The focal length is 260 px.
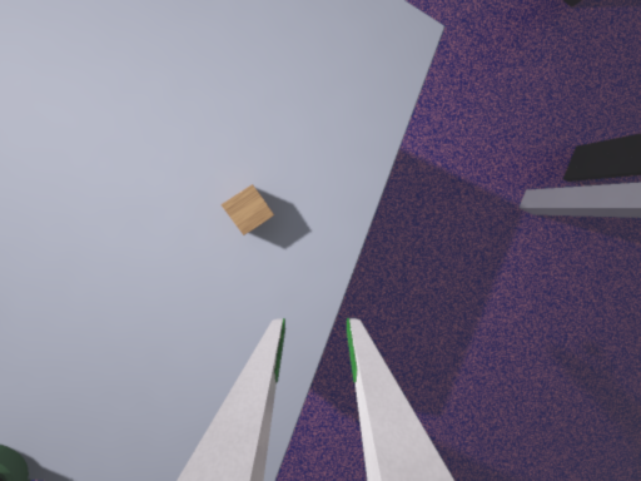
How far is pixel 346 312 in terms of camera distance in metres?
1.293

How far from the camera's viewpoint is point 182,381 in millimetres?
338

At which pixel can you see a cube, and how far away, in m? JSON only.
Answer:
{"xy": [247, 209], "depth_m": 0.287}

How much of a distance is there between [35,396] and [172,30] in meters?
0.456

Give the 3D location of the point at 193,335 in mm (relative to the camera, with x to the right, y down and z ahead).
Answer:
(-166, 123, 333)

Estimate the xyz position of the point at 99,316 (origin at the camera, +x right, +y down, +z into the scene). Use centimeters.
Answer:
(-26.7, 9.1, 30.8)

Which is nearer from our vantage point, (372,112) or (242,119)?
(242,119)

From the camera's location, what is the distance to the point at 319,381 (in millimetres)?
1312

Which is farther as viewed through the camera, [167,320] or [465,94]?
[465,94]

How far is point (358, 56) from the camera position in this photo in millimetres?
332

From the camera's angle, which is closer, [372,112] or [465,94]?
[372,112]

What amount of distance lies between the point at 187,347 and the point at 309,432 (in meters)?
1.331

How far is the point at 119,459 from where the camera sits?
33.4 centimetres

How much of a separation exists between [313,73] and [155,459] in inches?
21.61

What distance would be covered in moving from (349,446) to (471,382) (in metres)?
0.796

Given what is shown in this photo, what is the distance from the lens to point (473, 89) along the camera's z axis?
1.282 meters

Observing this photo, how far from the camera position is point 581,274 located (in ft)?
5.204

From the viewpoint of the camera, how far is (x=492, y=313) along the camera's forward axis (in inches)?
58.40
